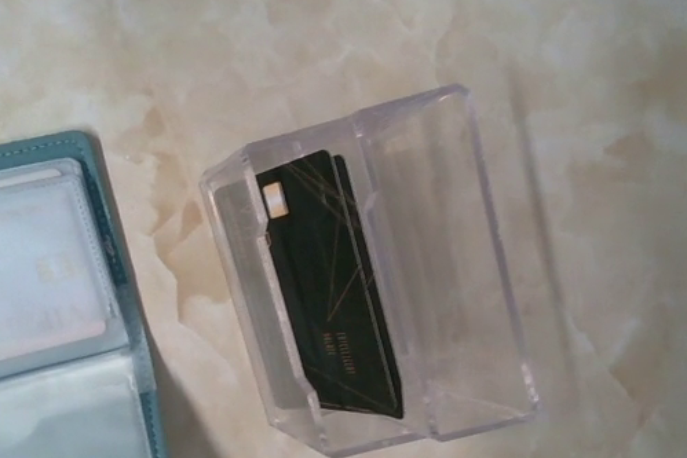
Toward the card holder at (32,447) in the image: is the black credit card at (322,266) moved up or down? Down.
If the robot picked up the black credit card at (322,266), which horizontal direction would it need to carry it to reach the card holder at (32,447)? Left.
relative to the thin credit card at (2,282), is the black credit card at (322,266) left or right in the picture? Right.
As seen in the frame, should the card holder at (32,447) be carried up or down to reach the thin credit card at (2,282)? Up.
